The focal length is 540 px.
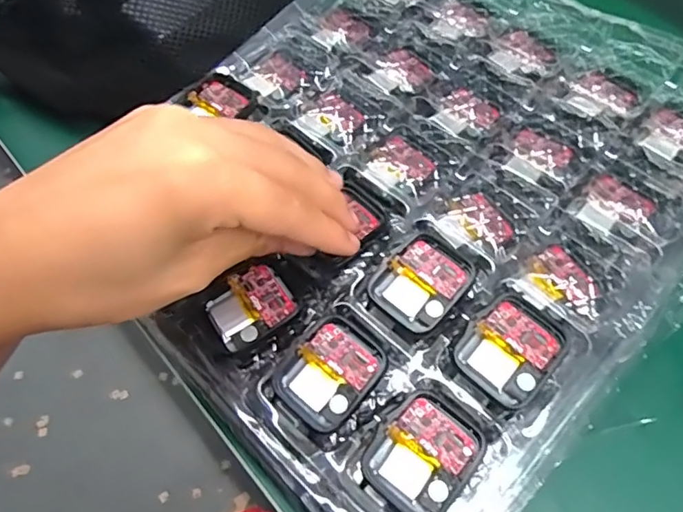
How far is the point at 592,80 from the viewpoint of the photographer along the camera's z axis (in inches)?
11.43

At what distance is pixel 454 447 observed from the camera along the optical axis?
210 millimetres

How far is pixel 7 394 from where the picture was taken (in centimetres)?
104.0

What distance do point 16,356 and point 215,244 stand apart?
3.358 feet

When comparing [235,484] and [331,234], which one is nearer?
[331,234]

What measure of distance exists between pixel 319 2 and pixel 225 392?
240 millimetres

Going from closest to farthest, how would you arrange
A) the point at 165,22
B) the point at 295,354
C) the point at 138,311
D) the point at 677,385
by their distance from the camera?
the point at 138,311 < the point at 295,354 < the point at 677,385 < the point at 165,22

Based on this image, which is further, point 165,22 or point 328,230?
point 165,22

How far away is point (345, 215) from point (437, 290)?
0.175 ft

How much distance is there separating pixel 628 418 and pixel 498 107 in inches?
6.85

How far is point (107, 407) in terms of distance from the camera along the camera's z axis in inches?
40.37

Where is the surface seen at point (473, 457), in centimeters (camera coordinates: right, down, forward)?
(5.1, 7.8, 20.6)

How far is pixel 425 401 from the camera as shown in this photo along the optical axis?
21.7 centimetres

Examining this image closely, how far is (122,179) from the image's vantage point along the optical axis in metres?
0.182

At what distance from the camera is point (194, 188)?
182mm

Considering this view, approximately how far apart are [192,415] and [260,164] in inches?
35.70

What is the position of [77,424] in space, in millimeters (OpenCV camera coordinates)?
(-481, 309, 1017)

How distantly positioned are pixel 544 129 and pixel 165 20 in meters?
0.255

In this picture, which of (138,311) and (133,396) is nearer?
(138,311)

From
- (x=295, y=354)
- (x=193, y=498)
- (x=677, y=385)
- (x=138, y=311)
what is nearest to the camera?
(x=138, y=311)

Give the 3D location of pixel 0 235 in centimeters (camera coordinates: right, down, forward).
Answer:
(-11.3, -0.7, 18.7)

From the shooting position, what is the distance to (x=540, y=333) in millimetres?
227

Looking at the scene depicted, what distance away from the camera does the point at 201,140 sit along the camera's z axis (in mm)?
185
